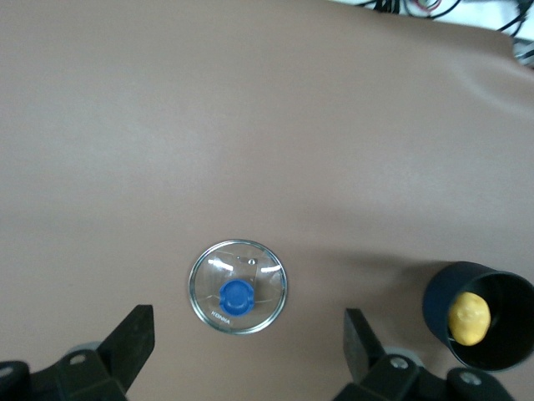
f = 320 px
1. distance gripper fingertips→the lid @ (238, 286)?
37.1 centimeters
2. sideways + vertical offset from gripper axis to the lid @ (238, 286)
4.1 centimeters left, 10.2 centimeters down
